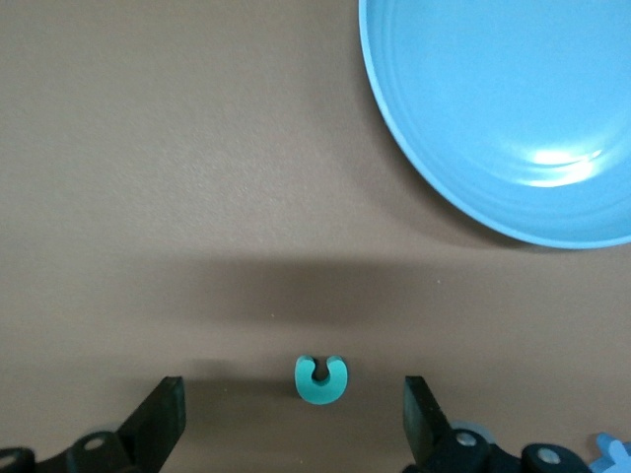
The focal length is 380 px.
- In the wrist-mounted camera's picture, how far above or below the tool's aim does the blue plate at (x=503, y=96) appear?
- Up 5.2 in
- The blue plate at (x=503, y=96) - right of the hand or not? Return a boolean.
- True
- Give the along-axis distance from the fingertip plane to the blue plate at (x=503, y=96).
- 1.5 in
